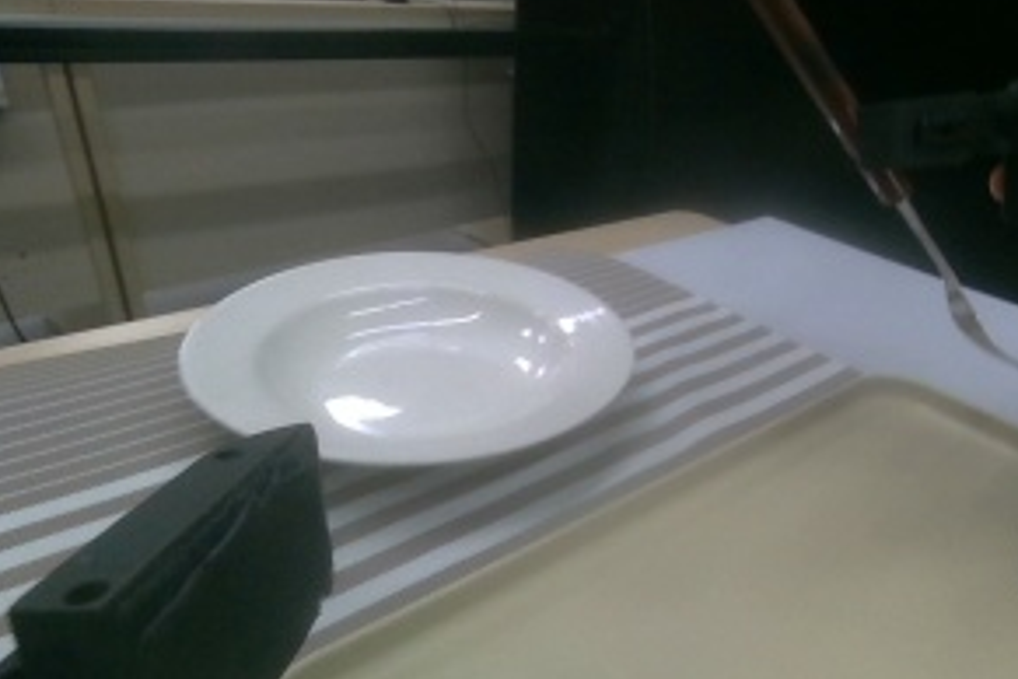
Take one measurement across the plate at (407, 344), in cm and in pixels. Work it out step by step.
Physical size ~ 20.9 cm
Opposite edges: (180, 358), (634, 358)
Size in the image = 634 - 180 = 454 px
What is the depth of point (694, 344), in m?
0.474
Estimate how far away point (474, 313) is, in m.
0.441
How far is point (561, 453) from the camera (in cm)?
36.2
